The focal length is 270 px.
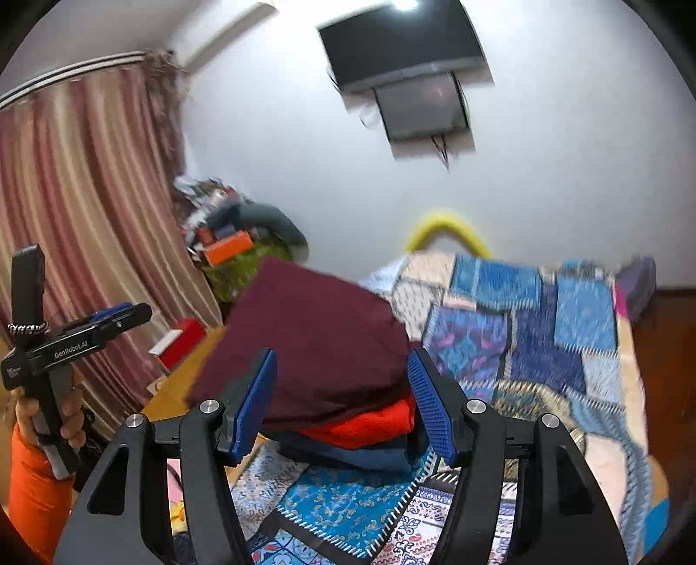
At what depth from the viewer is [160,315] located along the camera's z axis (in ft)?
4.681

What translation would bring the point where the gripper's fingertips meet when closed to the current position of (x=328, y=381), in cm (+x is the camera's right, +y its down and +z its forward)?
(-1.3, 5.9, 13.5)

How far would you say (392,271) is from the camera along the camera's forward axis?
69.7cm

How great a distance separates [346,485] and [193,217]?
71.56 inches

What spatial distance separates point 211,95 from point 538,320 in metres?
2.141

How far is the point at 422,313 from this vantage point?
0.603 m

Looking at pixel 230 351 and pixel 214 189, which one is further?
pixel 214 189

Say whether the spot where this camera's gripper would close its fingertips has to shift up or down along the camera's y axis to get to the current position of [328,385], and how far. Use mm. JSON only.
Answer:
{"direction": "down", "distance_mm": 63}

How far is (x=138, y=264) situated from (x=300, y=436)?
1.632 metres

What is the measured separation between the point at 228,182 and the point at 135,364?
137.4 cm

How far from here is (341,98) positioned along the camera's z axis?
3.710ft

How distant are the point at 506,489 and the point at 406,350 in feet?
0.808

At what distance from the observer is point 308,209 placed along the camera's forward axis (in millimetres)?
1579

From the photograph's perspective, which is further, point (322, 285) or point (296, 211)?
point (296, 211)

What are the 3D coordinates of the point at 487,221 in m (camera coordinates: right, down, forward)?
(0.747, -0.343, 1.184)

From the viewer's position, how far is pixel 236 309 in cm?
38.4

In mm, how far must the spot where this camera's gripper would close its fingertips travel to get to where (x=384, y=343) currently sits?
169

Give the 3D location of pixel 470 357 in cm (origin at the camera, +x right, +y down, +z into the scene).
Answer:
(24.6, 12.8, 45.0)

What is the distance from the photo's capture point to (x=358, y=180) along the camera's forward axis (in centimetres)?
135.8

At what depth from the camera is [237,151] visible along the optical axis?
153.3cm

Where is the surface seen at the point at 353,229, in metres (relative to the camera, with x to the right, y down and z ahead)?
(0.079, -0.343, 1.536)

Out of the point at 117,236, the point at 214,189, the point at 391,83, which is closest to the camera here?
the point at 391,83

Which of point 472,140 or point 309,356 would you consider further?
point 472,140

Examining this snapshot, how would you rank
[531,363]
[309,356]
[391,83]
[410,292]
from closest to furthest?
[309,356], [531,363], [410,292], [391,83]

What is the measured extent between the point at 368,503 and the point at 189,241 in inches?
68.71

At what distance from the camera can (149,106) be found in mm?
1226

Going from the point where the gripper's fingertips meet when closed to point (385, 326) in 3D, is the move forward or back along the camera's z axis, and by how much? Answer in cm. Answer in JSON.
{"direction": "forward", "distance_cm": 17.8}
